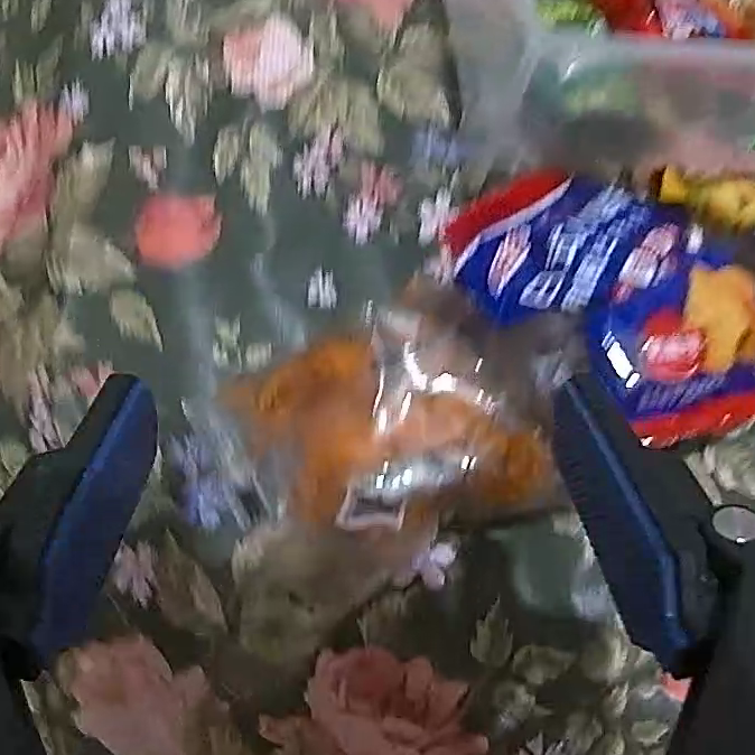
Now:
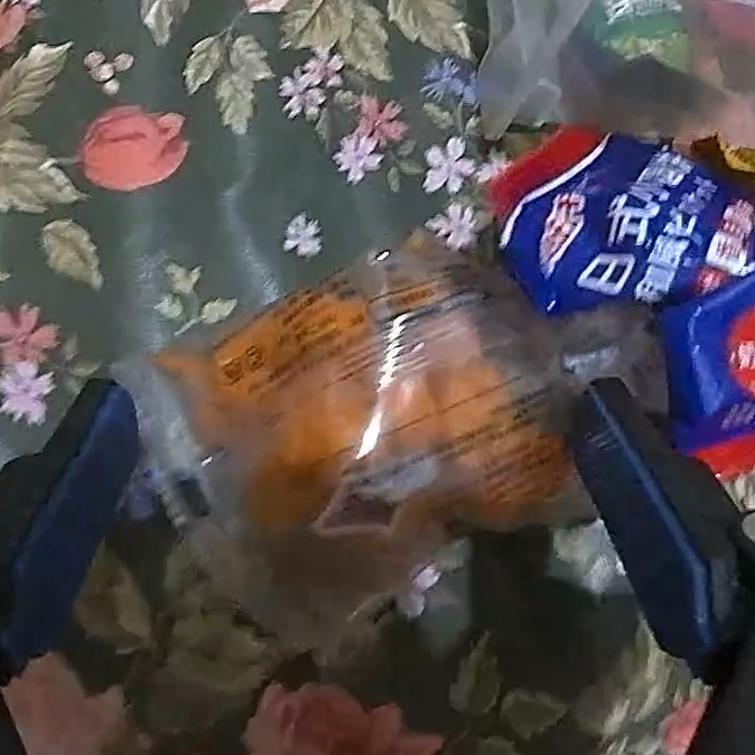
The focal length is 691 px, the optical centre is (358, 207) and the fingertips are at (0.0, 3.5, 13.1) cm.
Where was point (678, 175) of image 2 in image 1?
[615, 205]
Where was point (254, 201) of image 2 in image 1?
[279, 263]
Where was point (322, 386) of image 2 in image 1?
[336, 413]
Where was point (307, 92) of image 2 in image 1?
[315, 168]
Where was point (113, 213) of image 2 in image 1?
[167, 285]
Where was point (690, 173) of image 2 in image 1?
[628, 202]
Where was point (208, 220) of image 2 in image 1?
[243, 283]
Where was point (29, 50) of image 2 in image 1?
[79, 153]
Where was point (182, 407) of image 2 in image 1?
[235, 436]
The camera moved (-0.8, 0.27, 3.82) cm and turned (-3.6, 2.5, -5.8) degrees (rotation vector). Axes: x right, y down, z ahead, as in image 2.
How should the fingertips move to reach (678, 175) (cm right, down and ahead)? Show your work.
Same point in image 1: (615, 205)
Lens distortion: too large to triangulate
Depth by eye ≈ 13.6 cm
Right of the camera ≈ 6.8 cm
Down from the camera ≈ -0.7 cm
From the fingertips = (right, down, depth) - fingertips = (6.8, -0.7, 13.6) - (0.0, 3.5, 13.1) = (6.8, -4.2, 0.5) cm
Between the fingers? no
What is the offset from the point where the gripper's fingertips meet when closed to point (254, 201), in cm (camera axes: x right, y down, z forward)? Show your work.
Same point in image 1: (279, 263)
Lens distortion: small
Without the rotation = (279, 263) rotated by (3.6, -2.5, 5.8) degrees = (245, 210)
Parallax in x = 245 - 254 = -9 px, too small to triangulate
Depth by eye ≈ 17.4 cm
Right of the camera = (x - centre x) * depth / focal length = (254 - 358) * 17.4 / 691 = -2.6 cm
Down from the camera = (y - centre y) * depth / focal length = (201 - 207) * 17.4 / 691 = -0.2 cm
From the fingertips = (right, down, depth) - fingertips = (-2.6, -0.2, 17.4) - (0.0, 3.5, 13.1) = (-2.6, -3.7, 4.3) cm
Between the fingers? no
